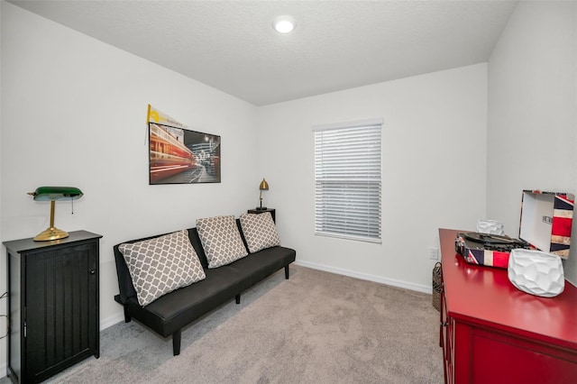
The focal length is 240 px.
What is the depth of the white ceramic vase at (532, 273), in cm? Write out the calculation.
Opposite edges: (507, 273), (564, 273)
Real size ≈ 20.1 cm
Apparent size = 564 − 507 = 57 px
Distance from the camera = focal length × real size / apparent size = 240 × 20.1 / 57 = 84.6 cm
